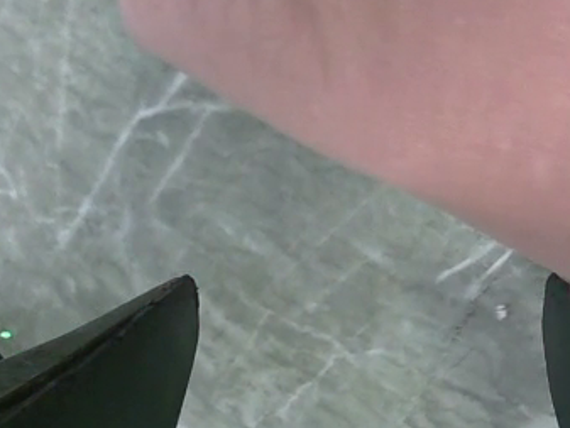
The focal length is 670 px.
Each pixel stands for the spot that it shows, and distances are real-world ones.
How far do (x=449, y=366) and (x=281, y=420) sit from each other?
0.292 ft

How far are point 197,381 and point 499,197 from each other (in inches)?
7.35

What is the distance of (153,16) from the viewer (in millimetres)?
243

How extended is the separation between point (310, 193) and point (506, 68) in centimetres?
9.4

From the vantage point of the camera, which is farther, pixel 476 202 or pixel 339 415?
pixel 339 415

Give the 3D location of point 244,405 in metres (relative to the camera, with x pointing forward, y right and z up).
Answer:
(0.285, -0.016, -0.080)

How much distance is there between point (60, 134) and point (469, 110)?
232 mm

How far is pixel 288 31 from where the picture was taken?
198 mm

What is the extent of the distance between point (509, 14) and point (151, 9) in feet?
0.44

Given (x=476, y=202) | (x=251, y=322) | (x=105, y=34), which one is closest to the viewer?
(x=476, y=202)

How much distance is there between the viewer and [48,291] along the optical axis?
381 millimetres

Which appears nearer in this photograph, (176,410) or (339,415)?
(176,410)

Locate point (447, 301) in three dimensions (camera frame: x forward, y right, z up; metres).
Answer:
(0.203, 0.050, -0.027)

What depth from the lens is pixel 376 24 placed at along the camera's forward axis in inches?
6.97

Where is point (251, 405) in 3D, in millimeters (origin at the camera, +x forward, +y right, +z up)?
(281, -13, -79)

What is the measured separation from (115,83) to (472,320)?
0.18m

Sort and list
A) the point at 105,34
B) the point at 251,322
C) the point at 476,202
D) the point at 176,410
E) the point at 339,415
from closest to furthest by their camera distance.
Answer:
the point at 176,410, the point at 476,202, the point at 339,415, the point at 251,322, the point at 105,34

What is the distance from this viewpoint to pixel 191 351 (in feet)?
0.48

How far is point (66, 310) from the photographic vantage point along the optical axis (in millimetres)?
372

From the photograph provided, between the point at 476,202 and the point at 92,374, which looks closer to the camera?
the point at 92,374

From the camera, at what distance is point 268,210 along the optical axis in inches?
9.83

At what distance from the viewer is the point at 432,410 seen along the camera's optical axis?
8.50 inches

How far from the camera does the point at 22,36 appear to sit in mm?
342
